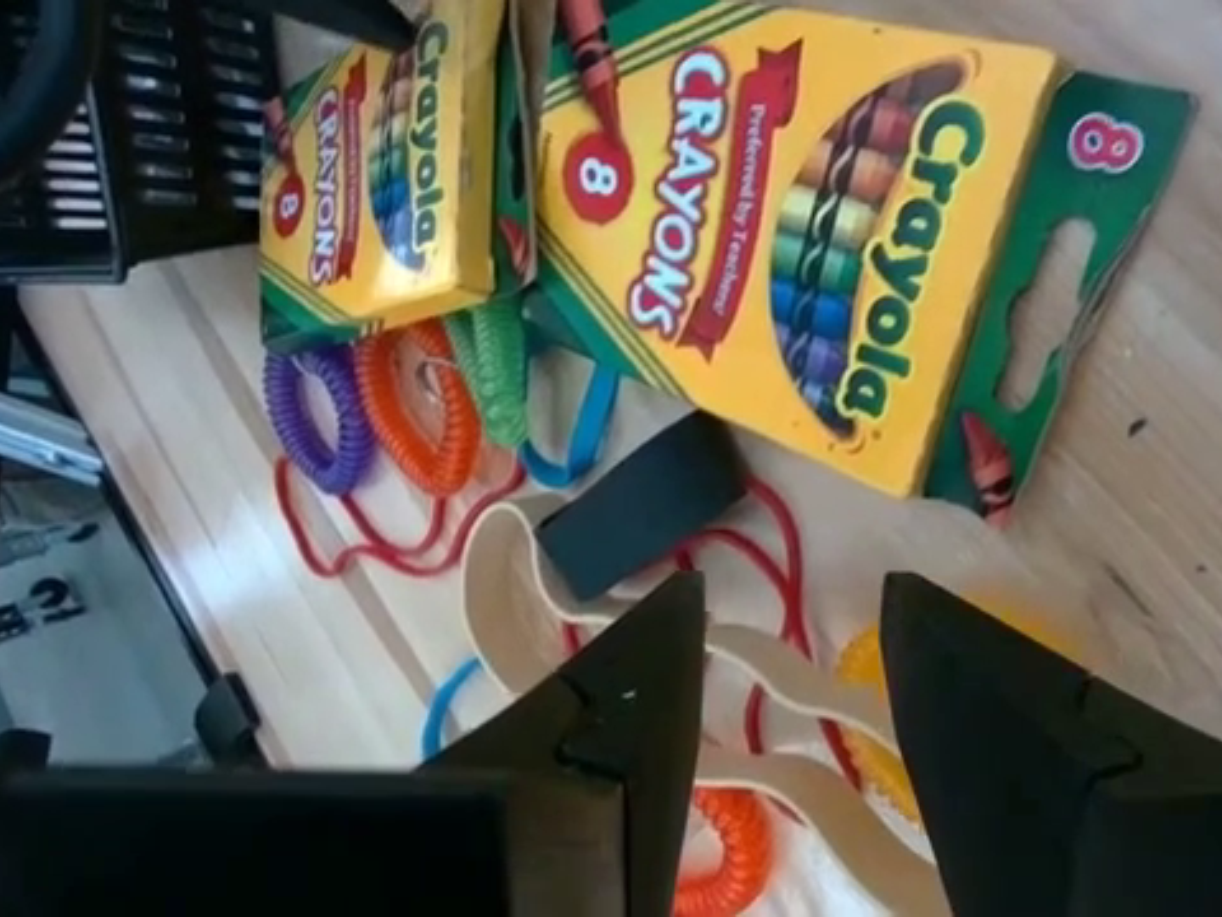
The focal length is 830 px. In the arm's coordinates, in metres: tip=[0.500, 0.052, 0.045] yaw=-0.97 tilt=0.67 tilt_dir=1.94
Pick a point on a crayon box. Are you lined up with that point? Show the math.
Crayon box: pixel (775, 233)
Spot straight below the gripper: (944, 519)
Error right in the picture ≈ -0.027 m
Error up in the picture ≈ 0.050 m
Picture right, in the arm's axes = (cos(yaw), sin(yaw)) = (cos(-0.97), sin(-0.97)) = (0.565, -0.825)
Picture up, in the arm's axes = (-sin(yaw), cos(yaw)) = (0.825, 0.565)
Move = error right · picture right + error up · picture up = -0.027 · (0.565, -0.825) + 0.050 · (0.825, 0.565) = (0.026, 0.051) m
Goal = tip + move = (0.500, 0.052) + (0.026, 0.051) = (0.526, 0.103) m
Length of the move = √(0.026² + 0.051²) = 0.057 m
Lined up (within 0.02 m)? 0.057 ≥ 0.02, so no
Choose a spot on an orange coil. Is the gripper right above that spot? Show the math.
Orange coil: pixel (436, 462)
Spot straight below the gripper: (944, 519)
Error right in the picture ≈ -0.135 m
Error up in the picture ≈ -0.006 m (as if seen from straight overhead; perspective puts the point's pixel above the landing spot)
Picture right, in the arm's axes = (cos(yaw), sin(yaw)) = (cos(-0.97), sin(-0.97)) = (0.565, -0.825)
Picture up, in the arm's axes = (-sin(yaw), cos(yaw)) = (0.825, 0.565)
Move = error right · picture right + error up · picture up = -0.135 · (0.565, -0.825) + (-0.006) · (0.825, 0.565) = (-0.081, 0.108) m
Goal = tip + move = (0.500, 0.052) + (-0.081, 0.108) = (0.419, 0.160) m
Length of the move = √((-0.081)² + 0.108²) = 0.135 m
Lined up (within 0.02 m)? 0.135 ≥ 0.02, so no
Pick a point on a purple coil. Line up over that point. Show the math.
Purple coil: pixel (334, 469)
Spot straight below the gripper: (944, 519)
Error right in the picture ≈ -0.189 m
Error up in the picture ≈ -0.016 m (as if seen from straight overhead; perspective puts the point's pixel above the landing spot)
Picture right, in the arm's axes = (cos(yaw), sin(yaw)) = (cos(-0.97), sin(-0.97)) = (0.565, -0.825)
Picture up, in the arm's axes = (-sin(yaw), cos(yaw)) = (0.825, 0.565)
Move = error right · picture right + error up · picture up = -0.189 · (0.565, -0.825) + (-0.016) · (0.825, 0.565) = (-0.120, 0.147) m
Goal = tip + move = (0.500, 0.052) + (-0.120, 0.147) = (0.380, 0.199) m
Length of the move = √((-0.120)² + 0.147²) = 0.190 m
Lined up before moving (within 0.02 m)? 0.190 ≥ 0.02, so no
